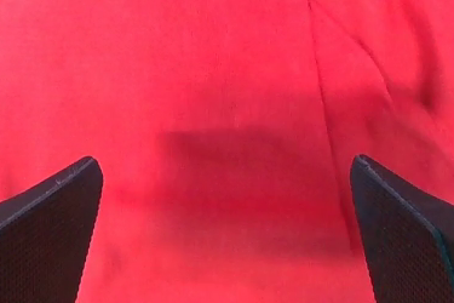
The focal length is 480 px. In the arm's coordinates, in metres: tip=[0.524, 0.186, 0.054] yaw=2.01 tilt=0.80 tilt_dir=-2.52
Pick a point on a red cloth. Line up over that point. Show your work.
Red cloth: at (223, 4)
Going straight down, the gripper lands at: (241, 149)
Offset right in the picture ~ -0.005 m
Offset up in the picture ~ 0.054 m
Picture right, in the arm's axes = (cos(yaw), sin(yaw)) = (cos(2.01), sin(2.01)) = (-0.425, 0.905)
Picture up, in the arm's axes = (-sin(yaw), cos(yaw)) = (-0.905, -0.425)
Move = offset right * picture right + offset up * picture up = -0.005 * (-0.425, 0.905) + 0.054 * (-0.905, -0.425) = (-0.047, -0.027) m
Goal = tip + move = (0.524, 0.186) + (-0.047, -0.027) = (0.477, 0.159) m
Distance to move = sqrt((-0.047)**2 + (-0.027)**2) = 0.054 m
Lined up before the move (within 0.02 m)? 0.054 >= 0.02, so no
